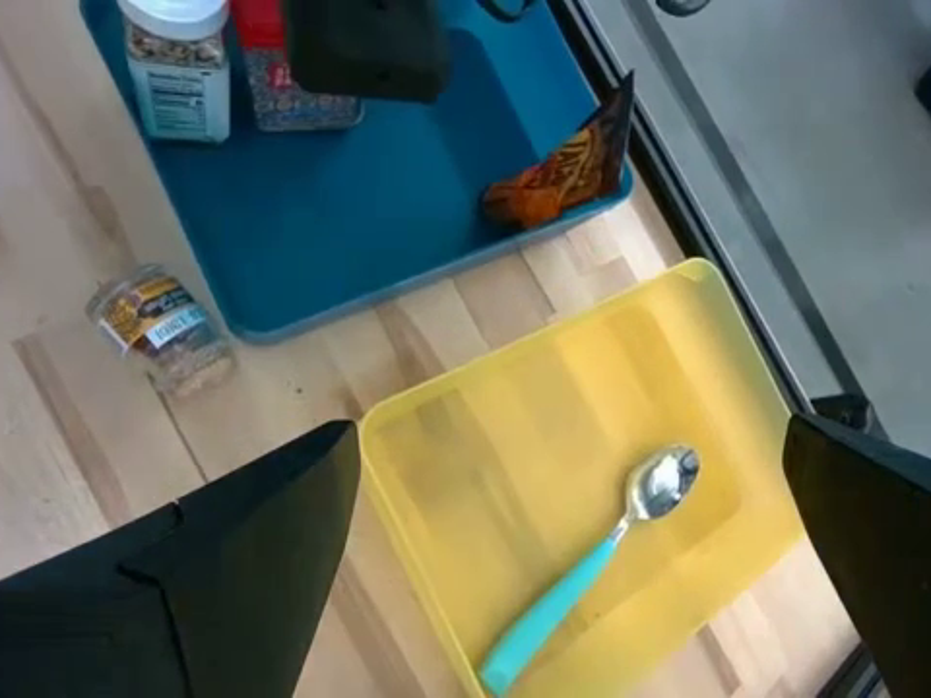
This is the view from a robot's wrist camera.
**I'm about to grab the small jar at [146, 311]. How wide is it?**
3.5 cm

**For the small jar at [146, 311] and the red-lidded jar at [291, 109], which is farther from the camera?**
the red-lidded jar

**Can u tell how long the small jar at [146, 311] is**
6.5 cm

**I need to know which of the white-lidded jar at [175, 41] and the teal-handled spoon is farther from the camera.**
the teal-handled spoon

